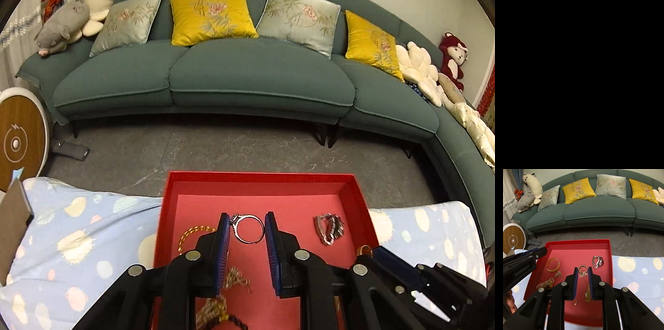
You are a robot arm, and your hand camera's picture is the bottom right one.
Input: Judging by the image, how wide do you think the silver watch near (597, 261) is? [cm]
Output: 3.6
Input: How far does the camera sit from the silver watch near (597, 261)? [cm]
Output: 22.5
